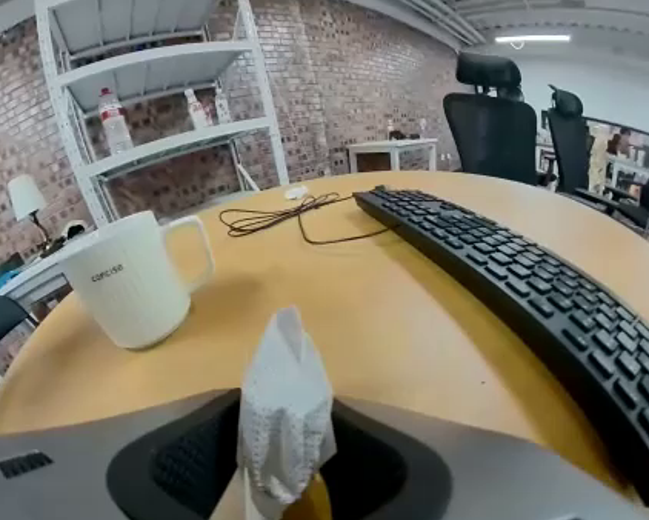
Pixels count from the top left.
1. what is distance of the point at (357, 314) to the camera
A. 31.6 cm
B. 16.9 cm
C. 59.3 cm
B.
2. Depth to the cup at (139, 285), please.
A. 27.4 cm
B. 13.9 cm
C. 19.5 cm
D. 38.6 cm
B.
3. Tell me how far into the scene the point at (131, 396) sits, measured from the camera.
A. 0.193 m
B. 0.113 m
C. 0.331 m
B.
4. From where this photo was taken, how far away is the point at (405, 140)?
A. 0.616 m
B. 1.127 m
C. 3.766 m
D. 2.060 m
D.
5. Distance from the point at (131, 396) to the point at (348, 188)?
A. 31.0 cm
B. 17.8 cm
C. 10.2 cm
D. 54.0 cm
D.
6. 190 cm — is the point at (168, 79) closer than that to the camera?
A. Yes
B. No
A.
